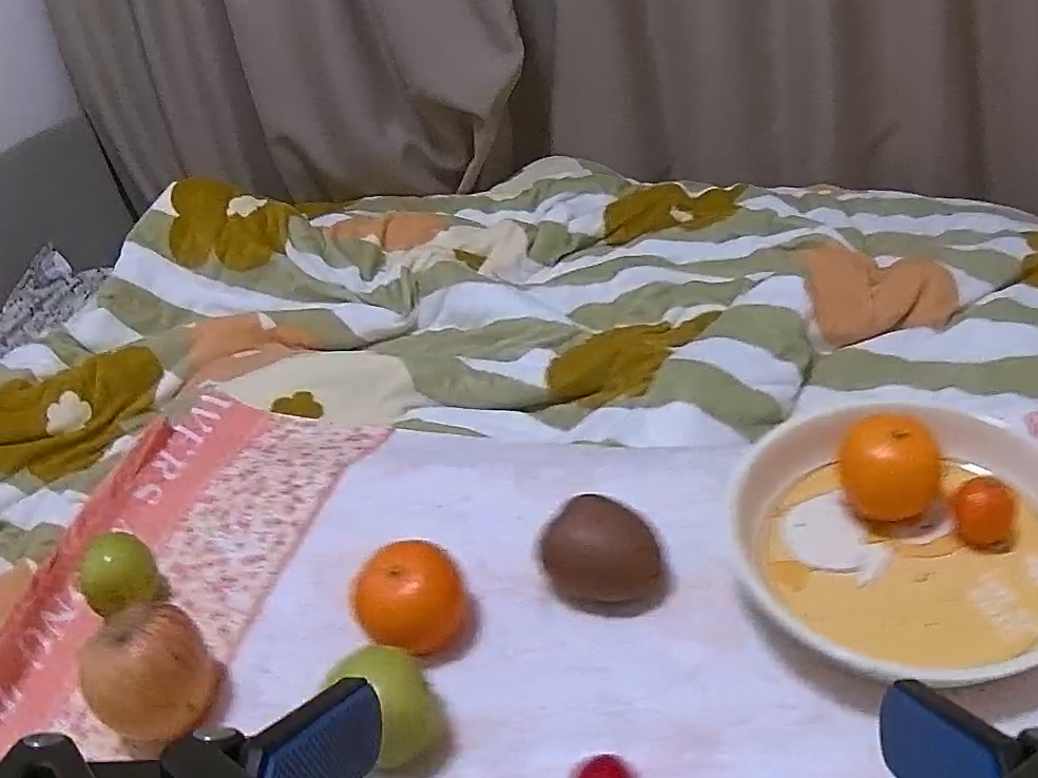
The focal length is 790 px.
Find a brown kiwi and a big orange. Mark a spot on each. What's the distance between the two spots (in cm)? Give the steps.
Brown kiwi: at (600, 552), depth ~ 38.0 cm
Big orange: at (406, 590), depth ~ 36.2 cm
Gap across the image ~ 9.3 cm
Depth gap = 38.0 - 36.2 = 1.8 cm
Total distance = sqrt(gap across the image**2 + depth gap**2) = sqrt(9.3**2 + 1.8**2) = 9.5 cm
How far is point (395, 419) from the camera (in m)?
0.88
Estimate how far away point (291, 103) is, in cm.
132.0
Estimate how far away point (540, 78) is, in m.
1.34
